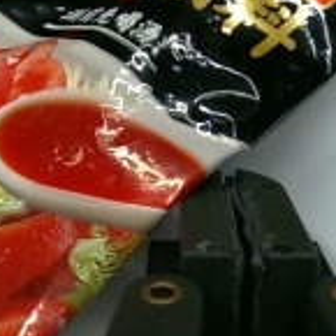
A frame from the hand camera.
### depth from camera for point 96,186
About 0.086 metres.

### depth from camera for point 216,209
About 0.083 metres.

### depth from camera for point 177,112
About 0.088 metres.

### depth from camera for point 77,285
About 0.082 metres.

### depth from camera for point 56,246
About 0.084 metres.

